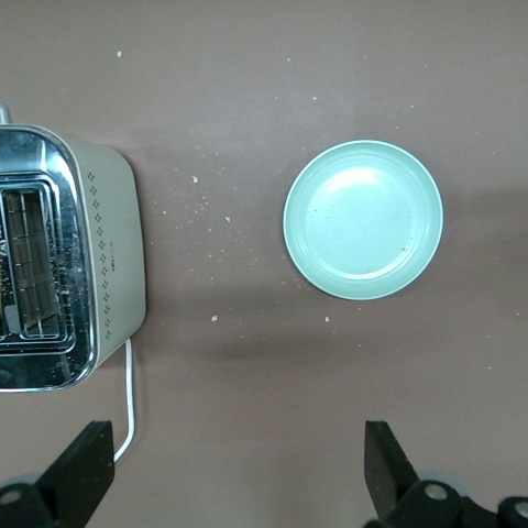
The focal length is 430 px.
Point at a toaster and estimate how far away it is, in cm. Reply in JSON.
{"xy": [57, 195], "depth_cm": 37.2}
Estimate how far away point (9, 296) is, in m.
0.392
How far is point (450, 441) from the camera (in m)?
0.603
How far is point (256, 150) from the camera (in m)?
0.540
